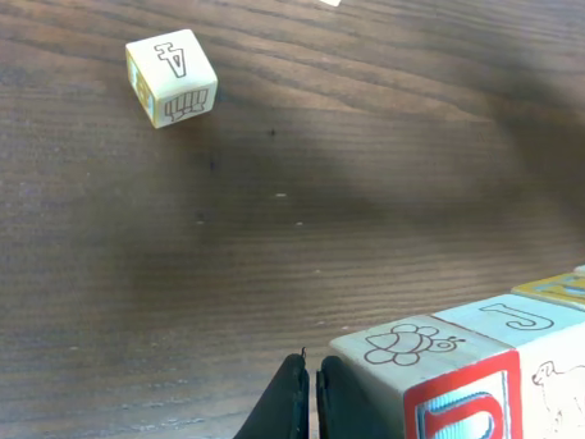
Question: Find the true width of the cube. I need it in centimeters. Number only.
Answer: 3.9

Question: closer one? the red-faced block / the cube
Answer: red-faced block

